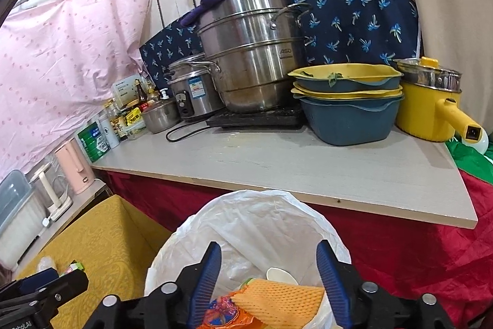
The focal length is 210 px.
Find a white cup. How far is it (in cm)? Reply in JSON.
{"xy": [281, 275], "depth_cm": 38.6}
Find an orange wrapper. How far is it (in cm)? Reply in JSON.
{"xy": [230, 324], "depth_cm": 26.4}
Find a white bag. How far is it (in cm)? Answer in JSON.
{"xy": [213, 234], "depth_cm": 33.1}
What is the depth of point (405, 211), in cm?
23.3
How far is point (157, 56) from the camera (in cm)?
92.3
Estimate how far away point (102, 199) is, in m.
0.68
